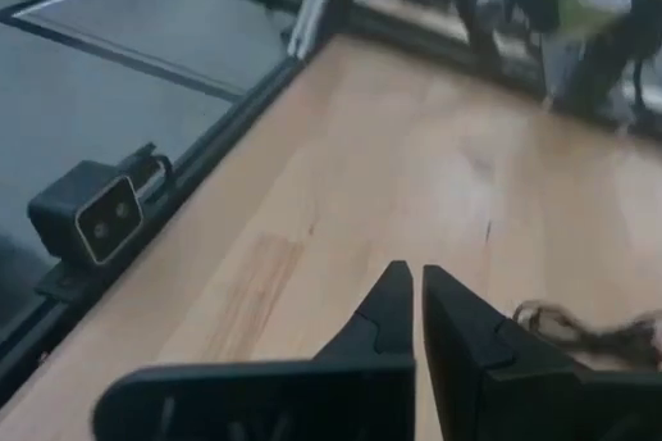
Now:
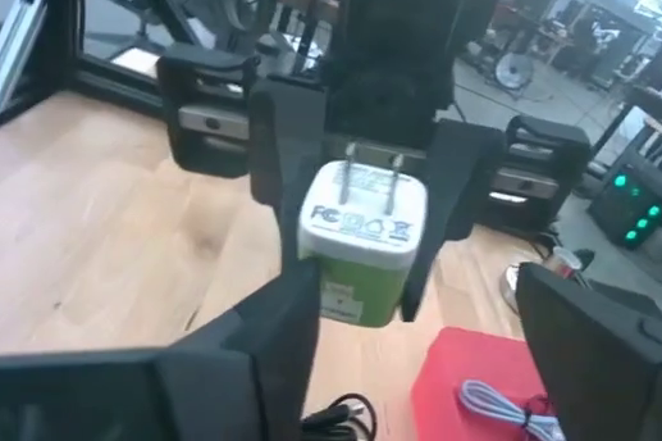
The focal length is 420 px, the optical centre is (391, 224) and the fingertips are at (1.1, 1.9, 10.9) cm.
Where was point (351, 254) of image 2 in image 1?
out of view
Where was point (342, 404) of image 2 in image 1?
[652, 320]
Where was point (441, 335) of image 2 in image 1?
out of view
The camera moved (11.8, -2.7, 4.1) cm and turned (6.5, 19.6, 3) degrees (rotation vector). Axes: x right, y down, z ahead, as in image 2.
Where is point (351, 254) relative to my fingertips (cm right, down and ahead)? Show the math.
Match in image 1: out of view, so can't triangulate
Depth by eye ≈ 10.9 cm
Right of the camera = (x - centre x) · depth / focal length = (351 - 391) · 10.9 / 420 = -1.0 cm
Down from the camera = (y - centre y) · depth / focal length = (254 - 224) · 10.9 / 420 = 0.8 cm
Offset = (right, down, depth) - fingertips = (-1.0, 0.8, 10.9) - (1.1, 1.9, 10.9) = (-2.1, -1.1, 0.0) cm
Between the fingers? maybe
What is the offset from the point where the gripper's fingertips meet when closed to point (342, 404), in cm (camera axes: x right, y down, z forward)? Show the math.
Match in image 1: (652, 320)
Lens distortion: small
With the camera's turn undone = (652, 320) rotated by (-6.5, -19.6, -3) degrees = (492, 346)
Disparity in x = 492 - 342 = 150 px
Pixels from centre = 492 - 391 = 101 px
Depth = (focal length · move right - pixels from centre · move ahead) / disparity = (420 · 11.8 - 101 · 4.1) / 150 = (4956 - 414.1) / 150 = 4541.9 / 150 = 30.3 cm
Right of the camera = (x - centre x) · depth / focal length = (342 - 391) · 30.3 / 420 = -3.5 cm
Down from the camera = (y - centre y) · depth / focal length = (404 - 224) · 30.3 / 420 = 13.0 cm
Offset = (right, down, depth) - fingertips = (-3.5, 13.0, 30.3) - (1.1, 1.9, 10.9) = (-4.6, 11.1, 19.4) cm
Between the fingers? no
